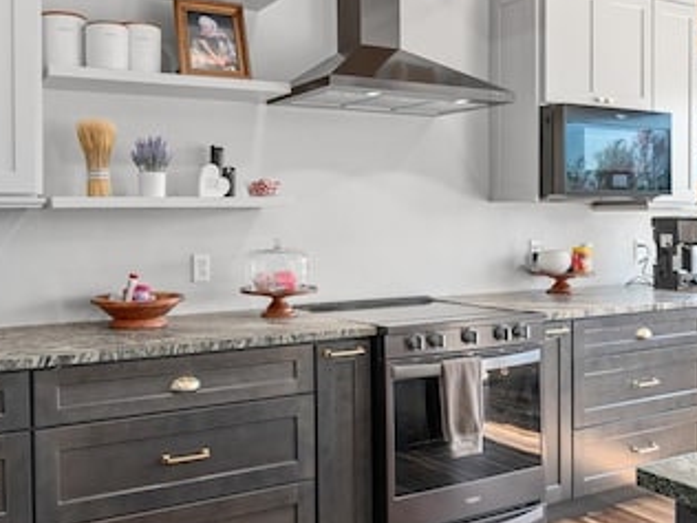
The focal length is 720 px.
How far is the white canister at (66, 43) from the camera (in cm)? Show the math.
Endpoints: (63, 11), (63, 69)
Actual size ≈ 20.9 cm
Size in pixels = 69 - 11 = 58 px
Depth = focal length × actual size / size in pixels = 720 × 20.9 / 58 = 259.4 cm
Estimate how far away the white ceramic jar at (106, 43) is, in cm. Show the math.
Endpoints: (106, 21), (106, 69)
Actual size ≈ 17.9 cm
Size in pixels = 69 - 21 = 48 px
Depth = focal length × actual size / size in pixels = 720 × 17.9 / 48 = 268.5 cm
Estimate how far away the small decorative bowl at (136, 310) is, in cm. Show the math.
Endpoints: (91, 302), (182, 298)
Actual size ≈ 33.2 cm
Size in pixels = √((182 - 91)² + (302 - 298)²) = 91 px
Depth = focal length × actual size / size in pixels = 720 × 33.2 / 91 = 262.7 cm
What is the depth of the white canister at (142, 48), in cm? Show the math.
Endpoints: (144, 23), (144, 73)
Actual size ≈ 19.0 cm
Size in pixels = 73 - 23 = 50 px
Depth = focal length × actual size / size in pixels = 720 × 19.0 / 50 = 273.6 cm
